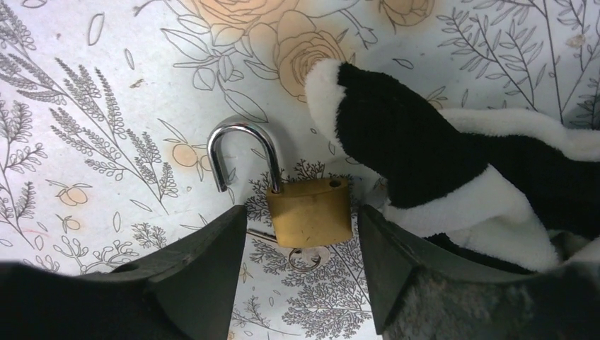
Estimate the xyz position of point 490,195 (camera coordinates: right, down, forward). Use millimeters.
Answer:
(70, 8, 113)

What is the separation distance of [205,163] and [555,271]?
12.6 cm

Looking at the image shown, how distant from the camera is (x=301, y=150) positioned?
13.5 cm

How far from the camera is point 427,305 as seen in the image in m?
0.064

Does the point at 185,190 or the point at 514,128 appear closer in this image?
the point at 514,128

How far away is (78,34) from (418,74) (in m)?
0.126

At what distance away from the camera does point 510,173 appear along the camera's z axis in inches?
4.74

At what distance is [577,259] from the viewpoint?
117 millimetres

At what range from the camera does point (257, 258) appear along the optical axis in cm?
17.0

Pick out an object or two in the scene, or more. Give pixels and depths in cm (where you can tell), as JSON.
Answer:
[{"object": "black-and-white plush cloth", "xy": [439, 156], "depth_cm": 10.3}, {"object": "ring", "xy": [306, 256]}]

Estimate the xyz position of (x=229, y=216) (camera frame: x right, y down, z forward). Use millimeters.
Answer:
(-30, 17, 124)

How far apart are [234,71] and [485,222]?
4.48 inches

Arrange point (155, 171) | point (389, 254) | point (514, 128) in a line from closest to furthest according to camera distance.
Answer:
point (389, 254) → point (514, 128) → point (155, 171)

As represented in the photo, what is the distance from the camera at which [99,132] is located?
0.128 meters

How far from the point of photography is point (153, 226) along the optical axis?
156mm

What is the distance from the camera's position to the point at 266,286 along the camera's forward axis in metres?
0.183

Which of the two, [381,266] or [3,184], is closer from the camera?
[381,266]

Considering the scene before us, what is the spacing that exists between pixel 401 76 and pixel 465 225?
2.44 inches
